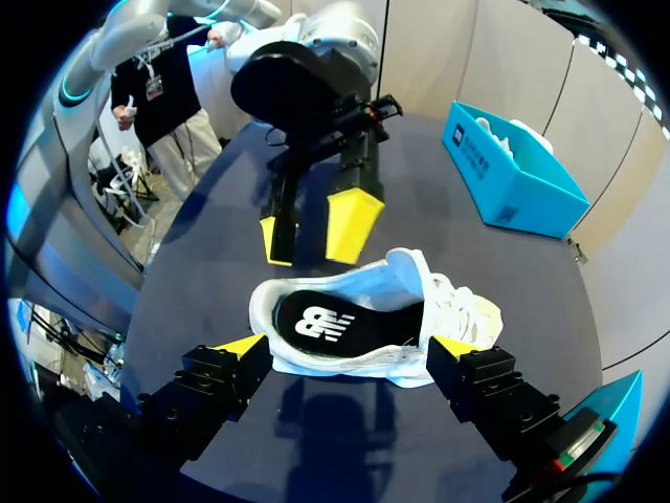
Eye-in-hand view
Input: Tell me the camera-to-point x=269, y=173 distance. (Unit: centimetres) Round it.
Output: 43 cm.
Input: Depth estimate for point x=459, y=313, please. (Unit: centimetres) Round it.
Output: 19 cm.
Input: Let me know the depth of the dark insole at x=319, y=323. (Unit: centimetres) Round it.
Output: 20 cm.
